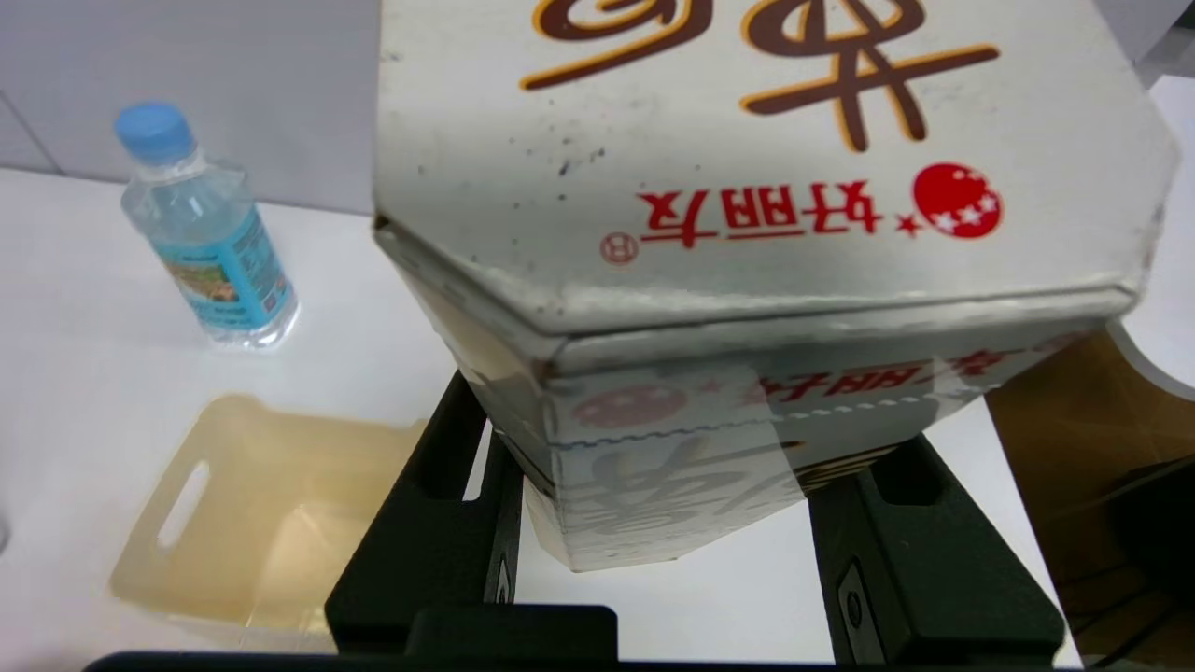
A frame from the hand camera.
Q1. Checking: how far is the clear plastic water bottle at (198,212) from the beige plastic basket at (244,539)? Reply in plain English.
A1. Around 19.3 cm.

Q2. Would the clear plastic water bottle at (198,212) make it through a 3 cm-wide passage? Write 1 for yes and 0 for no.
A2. 0

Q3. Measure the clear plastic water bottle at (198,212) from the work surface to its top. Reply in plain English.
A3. It stands 17.6 cm high.

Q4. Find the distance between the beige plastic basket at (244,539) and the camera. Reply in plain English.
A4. I'd estimate 33.6 cm.

